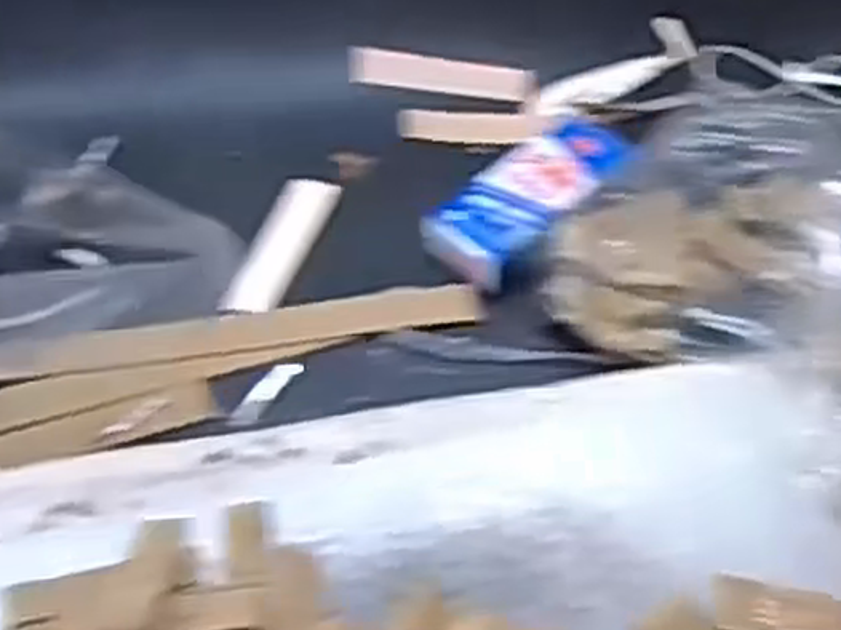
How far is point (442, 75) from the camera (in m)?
0.630
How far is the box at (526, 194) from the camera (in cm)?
56.9
